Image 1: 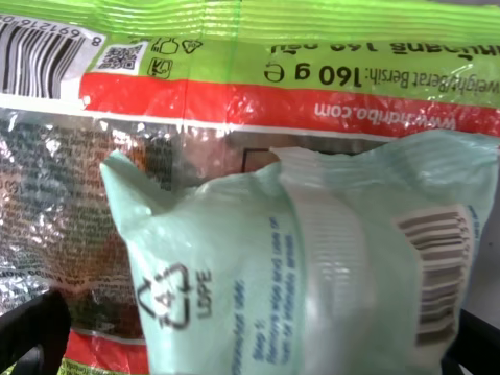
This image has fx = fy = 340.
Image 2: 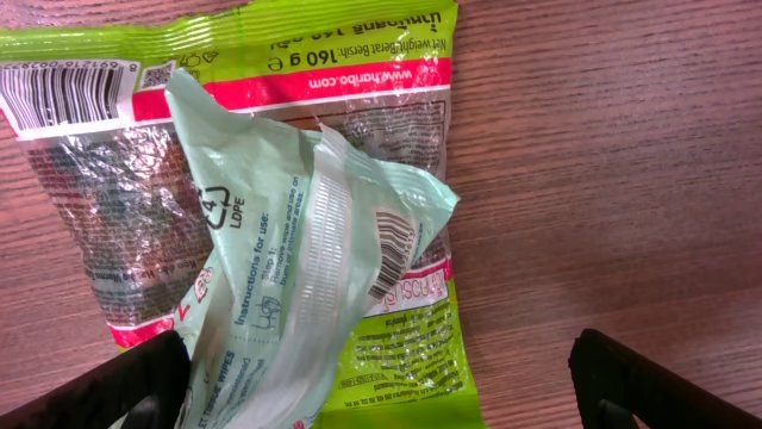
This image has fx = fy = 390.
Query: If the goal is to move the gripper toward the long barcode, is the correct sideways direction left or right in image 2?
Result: left
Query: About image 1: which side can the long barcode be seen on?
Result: right
